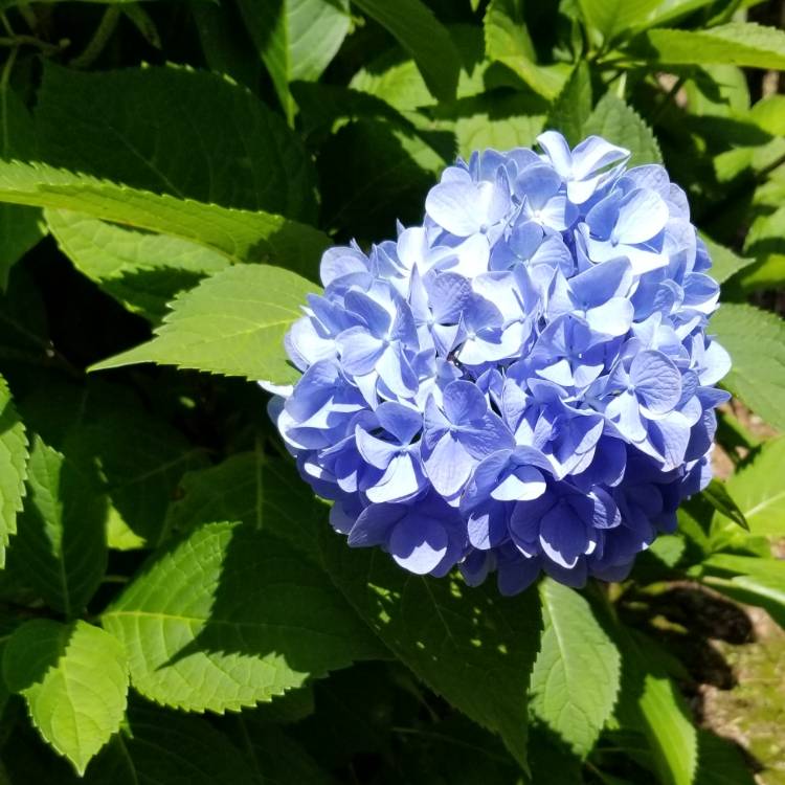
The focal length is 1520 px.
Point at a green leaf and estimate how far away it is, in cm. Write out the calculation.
Location: (232, 622)
Endpoints: (105, 626), (358, 620)
Size in pixels = sqrt((358 - 105)**2 + (626 - 620)**2) = 253 px
Physical size ~ 9.5 cm
Depth = focal length * physical size / size in pixels = 1520 * 9.5 / 253 = 57.1 cm
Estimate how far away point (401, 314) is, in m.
0.478
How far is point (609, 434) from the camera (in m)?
0.474
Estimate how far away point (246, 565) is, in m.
0.575
